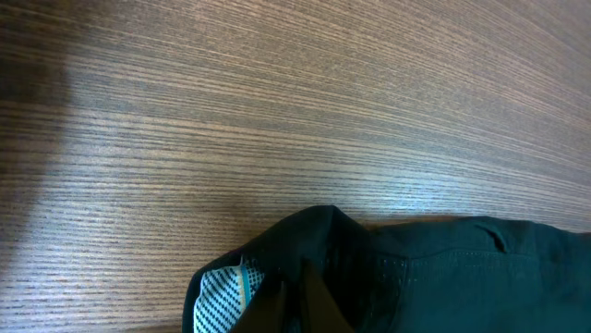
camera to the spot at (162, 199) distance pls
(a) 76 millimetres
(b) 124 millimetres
b
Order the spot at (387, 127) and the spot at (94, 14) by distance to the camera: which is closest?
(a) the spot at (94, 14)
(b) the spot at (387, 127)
a
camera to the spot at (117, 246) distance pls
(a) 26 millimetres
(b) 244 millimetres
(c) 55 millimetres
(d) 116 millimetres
d
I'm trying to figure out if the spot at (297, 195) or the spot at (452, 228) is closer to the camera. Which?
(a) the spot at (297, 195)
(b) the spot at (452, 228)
a
